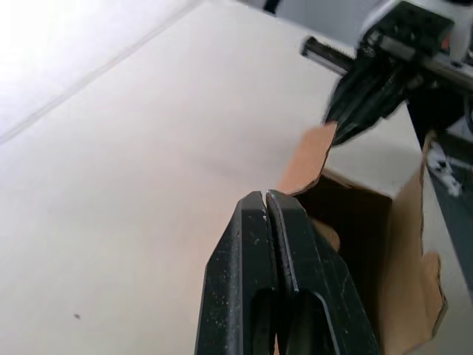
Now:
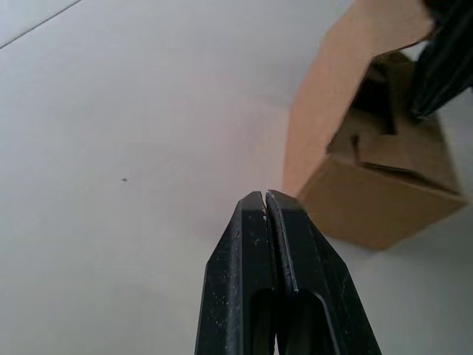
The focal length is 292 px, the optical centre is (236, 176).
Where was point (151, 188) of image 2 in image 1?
[102, 332]
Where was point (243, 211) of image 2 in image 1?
on the gripper
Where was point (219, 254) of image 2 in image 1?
on the gripper
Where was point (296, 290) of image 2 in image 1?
on the gripper
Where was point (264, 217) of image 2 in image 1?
on the gripper
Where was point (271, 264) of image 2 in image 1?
on the gripper
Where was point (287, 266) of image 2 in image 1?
on the gripper
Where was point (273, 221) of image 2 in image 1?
on the gripper
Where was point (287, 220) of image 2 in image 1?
on the gripper
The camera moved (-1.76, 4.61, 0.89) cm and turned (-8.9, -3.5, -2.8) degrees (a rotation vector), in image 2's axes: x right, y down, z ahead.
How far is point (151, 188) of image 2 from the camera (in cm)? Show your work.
In image 1: (102, 332)
Lens distortion: small
Corrected for the turn = (102, 332) rotated by (8.9, 3.5, 2.8) degrees = (125, 269)
Disparity in y = 269 - 188 = 81 px
Pixels from centre = 269 - 176 = 93 px
Depth = (focal length × move down - pixels from centre × move ahead) / disparity = (292 × 4.61 - 93 × 0.89) / 81 = (1346.12 - 82.77) / 81 = 1263.35 / 81 = 15.6 cm
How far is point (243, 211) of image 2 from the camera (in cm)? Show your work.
In image 1: it moves with the camera, so can't triangulate
Depth ≈ 7.5 cm
